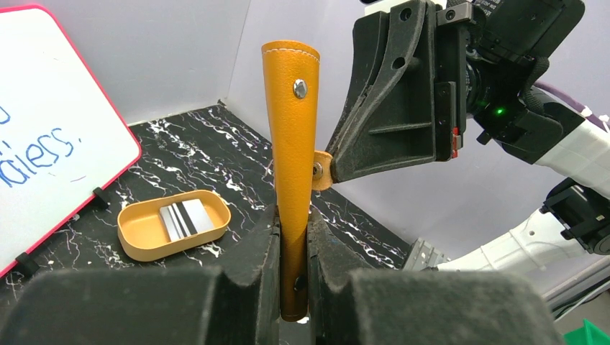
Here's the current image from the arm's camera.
In camera coordinates, the spot at pixel (364, 141) has a depth of eighteen centimetres.
The spot at pixel (508, 129) lies at roughly twenty-seven centimetres from the camera.
Looking through the camera, the spot at pixel (229, 26) is about eighty-five centimetres away.
Measured from the camera, the spot at pixel (290, 296) is eleven centimetres away.
From the viewpoint of this photo, the spot at pixel (180, 118) is eighty-five centimetres away.
In this image, the depth of the spot at pixel (321, 29) is roughly seventy-seven centimetres.
